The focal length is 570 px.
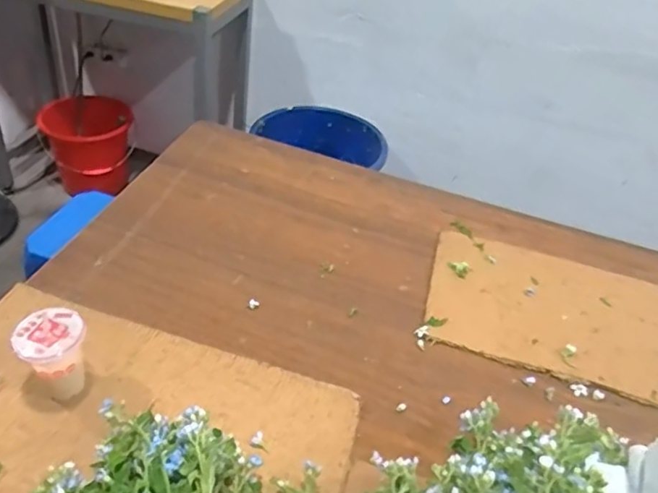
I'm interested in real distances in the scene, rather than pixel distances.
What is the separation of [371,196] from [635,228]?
1.19m

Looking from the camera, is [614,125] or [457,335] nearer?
[457,335]

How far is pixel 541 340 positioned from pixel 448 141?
122.4 cm

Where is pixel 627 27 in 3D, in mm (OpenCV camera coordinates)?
(881, -649, 1772)

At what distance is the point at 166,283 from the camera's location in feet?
3.21

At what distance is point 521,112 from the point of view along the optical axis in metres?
1.97

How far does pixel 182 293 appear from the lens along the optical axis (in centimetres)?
97.1

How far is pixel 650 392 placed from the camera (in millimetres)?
927

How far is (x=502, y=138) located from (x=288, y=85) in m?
0.78

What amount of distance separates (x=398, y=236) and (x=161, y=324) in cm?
48.5

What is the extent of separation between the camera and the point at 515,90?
1.96m

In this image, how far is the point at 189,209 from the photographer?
1.15 meters

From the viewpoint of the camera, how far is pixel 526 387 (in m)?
0.91

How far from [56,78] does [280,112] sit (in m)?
1.04

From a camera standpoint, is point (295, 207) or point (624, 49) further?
point (624, 49)

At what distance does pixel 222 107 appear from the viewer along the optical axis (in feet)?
6.94

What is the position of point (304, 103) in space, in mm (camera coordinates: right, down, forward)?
(-93, -532, 2134)

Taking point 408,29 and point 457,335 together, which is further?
point 408,29

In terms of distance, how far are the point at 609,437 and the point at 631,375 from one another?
0.843ft

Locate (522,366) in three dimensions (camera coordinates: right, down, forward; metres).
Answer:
(0.305, 0.190, 0.934)

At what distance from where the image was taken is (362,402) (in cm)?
83.5

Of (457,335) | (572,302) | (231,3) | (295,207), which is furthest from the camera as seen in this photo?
(231,3)

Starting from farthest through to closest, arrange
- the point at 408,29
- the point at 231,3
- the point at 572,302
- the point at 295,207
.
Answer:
the point at 408,29 → the point at 231,3 → the point at 295,207 → the point at 572,302
